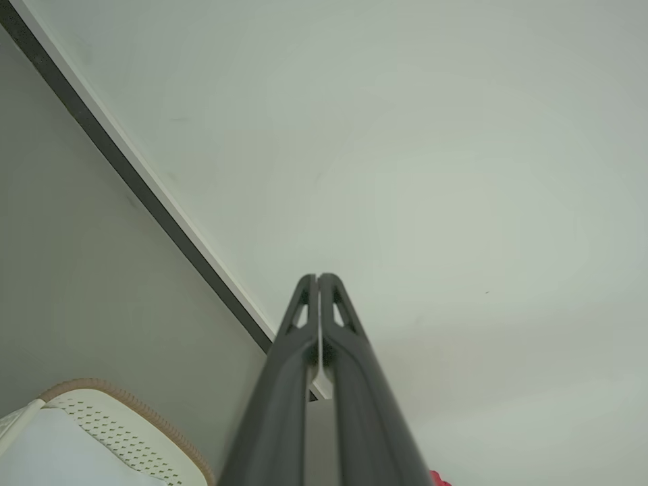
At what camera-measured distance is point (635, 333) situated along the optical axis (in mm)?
767

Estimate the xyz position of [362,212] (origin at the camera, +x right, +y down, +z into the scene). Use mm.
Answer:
(77, -62, 672)

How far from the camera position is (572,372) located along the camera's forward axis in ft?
2.781

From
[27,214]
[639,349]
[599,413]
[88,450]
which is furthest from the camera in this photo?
[599,413]

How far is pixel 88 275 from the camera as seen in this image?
0.534 metres

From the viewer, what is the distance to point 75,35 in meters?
0.539

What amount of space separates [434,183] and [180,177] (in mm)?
500

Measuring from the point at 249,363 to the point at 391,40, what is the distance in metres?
0.767

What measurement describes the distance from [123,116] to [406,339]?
0.800 metres

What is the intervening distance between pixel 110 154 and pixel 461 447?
1319 mm

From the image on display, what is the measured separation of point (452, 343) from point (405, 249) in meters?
0.313

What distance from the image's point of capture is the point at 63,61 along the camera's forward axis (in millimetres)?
554

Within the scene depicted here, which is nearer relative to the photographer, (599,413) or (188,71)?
(188,71)

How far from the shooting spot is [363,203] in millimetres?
662

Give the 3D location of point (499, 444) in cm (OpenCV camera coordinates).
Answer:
(57.7, 66.3, 105.1)

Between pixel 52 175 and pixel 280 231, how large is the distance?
41.9 centimetres

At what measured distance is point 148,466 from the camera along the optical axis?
16.95 inches

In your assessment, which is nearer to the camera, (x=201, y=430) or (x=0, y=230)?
(x=0, y=230)

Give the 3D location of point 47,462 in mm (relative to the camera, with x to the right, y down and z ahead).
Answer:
(-321, 255, 342)

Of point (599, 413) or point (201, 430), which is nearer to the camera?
point (201, 430)

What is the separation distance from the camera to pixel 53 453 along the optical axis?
35.0cm

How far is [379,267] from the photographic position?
0.738 metres

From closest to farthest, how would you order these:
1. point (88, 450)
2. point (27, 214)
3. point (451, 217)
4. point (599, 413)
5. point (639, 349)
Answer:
point (88, 450)
point (27, 214)
point (451, 217)
point (639, 349)
point (599, 413)
